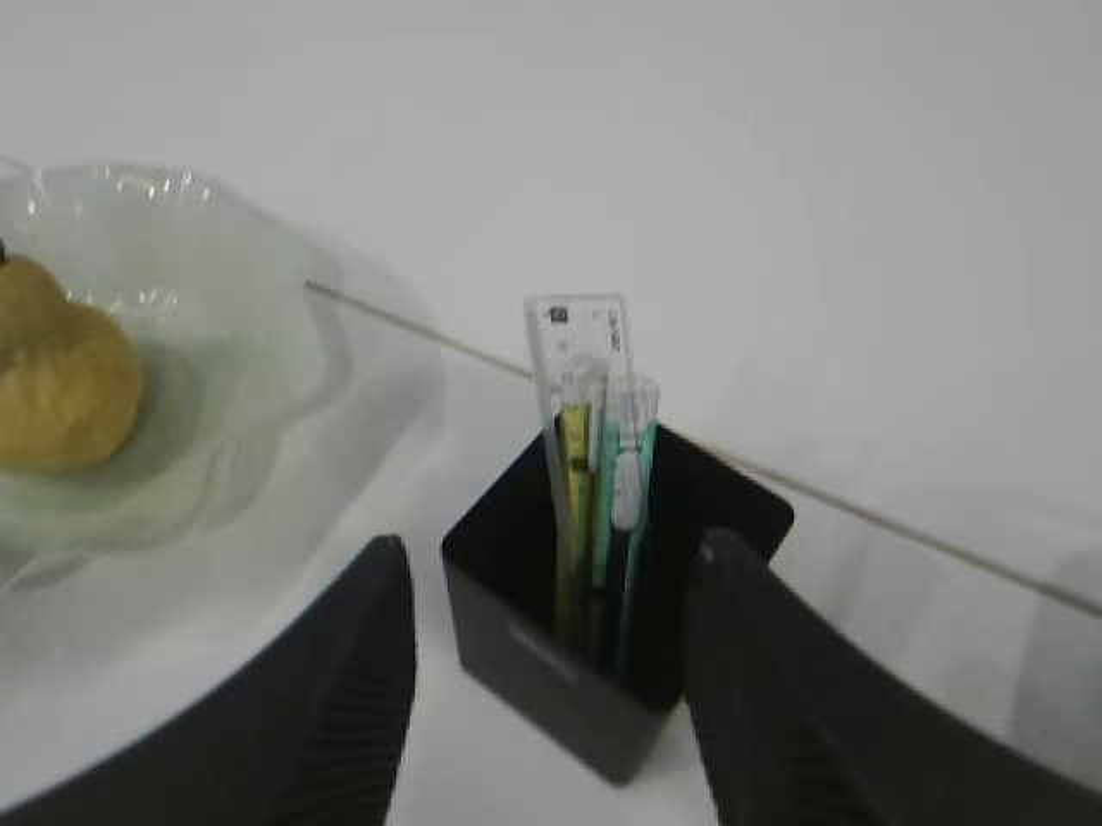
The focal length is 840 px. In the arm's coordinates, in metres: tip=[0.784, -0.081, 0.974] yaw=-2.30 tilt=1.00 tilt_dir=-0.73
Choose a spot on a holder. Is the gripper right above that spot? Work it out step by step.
Holder: at (500, 551)
Spot straight below the gripper: (535, 772)
Gap right in the image ≈ -0.011 m
Gap up in the image ≈ 0.053 m
Image right, in the arm's axes = (cos(yaw), sin(yaw)) = (cos(-2.30), sin(-2.30)) = (-0.666, -0.746)
Image up, in the arm's axes = (-sin(yaw), cos(yaw)) = (0.746, -0.666)
Move = gap right × image right + gap up × image up = -0.011 × (-0.666, -0.746) + 0.053 × (0.746, -0.666) = (0.047, -0.027) m
Target = tip + move = (0.784, -0.081) + (0.047, -0.027) = (0.831, -0.108) m
Length of the move = √(0.047² + (-0.027)²) = 0.054 m
Lined up (within 0.02 m)? 0.054 ≥ 0.02, so no
